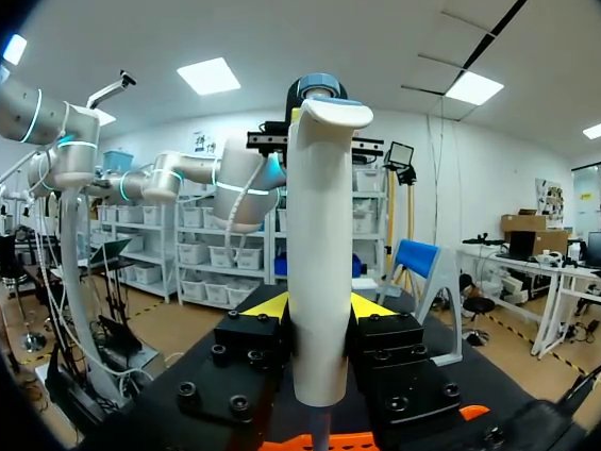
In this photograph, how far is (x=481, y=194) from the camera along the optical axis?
2459mm

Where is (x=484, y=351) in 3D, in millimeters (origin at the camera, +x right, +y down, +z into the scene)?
(1497, 1106, 1174)

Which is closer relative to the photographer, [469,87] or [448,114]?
[469,87]

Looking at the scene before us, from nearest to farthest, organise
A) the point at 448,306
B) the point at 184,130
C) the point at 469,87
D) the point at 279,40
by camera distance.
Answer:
the point at 279,40
the point at 469,87
the point at 448,306
the point at 184,130

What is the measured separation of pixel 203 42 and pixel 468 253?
3.50 metres

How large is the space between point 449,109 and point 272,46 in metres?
2.39

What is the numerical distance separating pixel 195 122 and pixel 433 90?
131.50 inches

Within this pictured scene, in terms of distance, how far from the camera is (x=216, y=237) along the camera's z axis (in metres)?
2.79

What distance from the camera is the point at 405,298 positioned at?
82.4 cm

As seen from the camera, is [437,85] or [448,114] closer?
[437,85]

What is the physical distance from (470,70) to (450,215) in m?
1.88

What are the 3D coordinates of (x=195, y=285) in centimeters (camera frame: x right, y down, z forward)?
(-120.7, 68.9, 230.0)

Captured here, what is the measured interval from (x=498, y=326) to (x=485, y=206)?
1.80 meters

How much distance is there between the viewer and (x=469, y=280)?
1619 mm

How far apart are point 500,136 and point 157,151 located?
5.69m

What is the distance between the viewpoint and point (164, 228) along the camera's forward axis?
2.37 m

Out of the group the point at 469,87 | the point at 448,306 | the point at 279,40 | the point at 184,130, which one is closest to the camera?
the point at 279,40

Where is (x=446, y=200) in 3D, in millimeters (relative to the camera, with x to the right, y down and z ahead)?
(1934, -316, 2529)

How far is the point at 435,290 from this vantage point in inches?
13.82

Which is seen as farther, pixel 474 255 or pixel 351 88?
pixel 351 88

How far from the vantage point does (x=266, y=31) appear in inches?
53.34

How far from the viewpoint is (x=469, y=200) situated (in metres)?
2.48

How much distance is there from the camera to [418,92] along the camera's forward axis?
2044mm
